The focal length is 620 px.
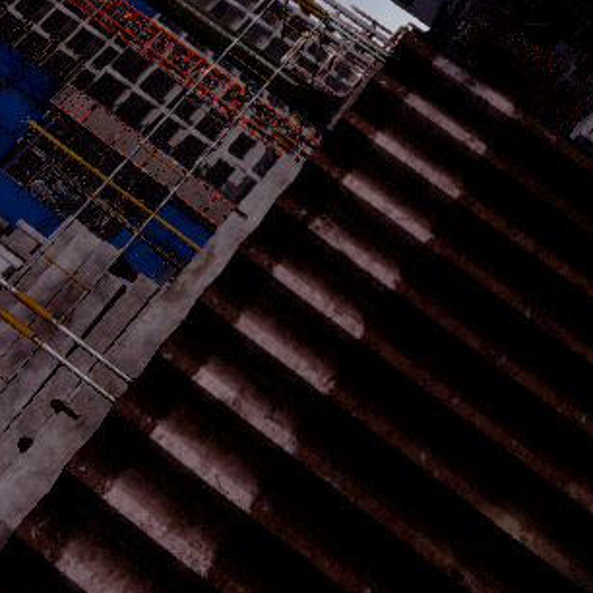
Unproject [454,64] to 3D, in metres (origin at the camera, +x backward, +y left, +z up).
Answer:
(-5.56, -1.49, 2.20)

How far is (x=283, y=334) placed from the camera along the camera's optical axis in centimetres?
508

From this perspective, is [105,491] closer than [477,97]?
Yes

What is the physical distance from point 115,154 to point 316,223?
64600 millimetres

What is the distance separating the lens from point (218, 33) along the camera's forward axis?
6529 mm

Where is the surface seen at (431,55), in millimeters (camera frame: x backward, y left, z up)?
(-5495, -1262, 2270)

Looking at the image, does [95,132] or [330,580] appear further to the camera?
[95,132]

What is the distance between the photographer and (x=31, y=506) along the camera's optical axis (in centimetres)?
512

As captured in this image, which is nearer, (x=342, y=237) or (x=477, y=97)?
(x=342, y=237)

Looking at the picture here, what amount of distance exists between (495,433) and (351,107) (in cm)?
297

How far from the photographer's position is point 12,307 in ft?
26.0

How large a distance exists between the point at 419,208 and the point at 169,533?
322cm

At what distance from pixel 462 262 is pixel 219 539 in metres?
2.85

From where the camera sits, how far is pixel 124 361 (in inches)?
218

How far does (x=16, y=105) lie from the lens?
6757cm

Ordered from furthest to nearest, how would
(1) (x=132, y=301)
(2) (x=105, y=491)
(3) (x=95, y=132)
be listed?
(3) (x=95, y=132) → (1) (x=132, y=301) → (2) (x=105, y=491)

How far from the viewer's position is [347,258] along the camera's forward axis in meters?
5.15

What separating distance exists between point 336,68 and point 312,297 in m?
72.2

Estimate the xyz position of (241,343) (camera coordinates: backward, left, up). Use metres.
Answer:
(-5.02, 0.43, -0.33)

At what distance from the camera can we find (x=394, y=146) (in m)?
5.33

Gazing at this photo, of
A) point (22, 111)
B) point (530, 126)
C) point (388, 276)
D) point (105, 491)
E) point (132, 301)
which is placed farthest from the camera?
point (22, 111)

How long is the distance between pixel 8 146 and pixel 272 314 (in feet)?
234

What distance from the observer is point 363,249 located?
5.21 m
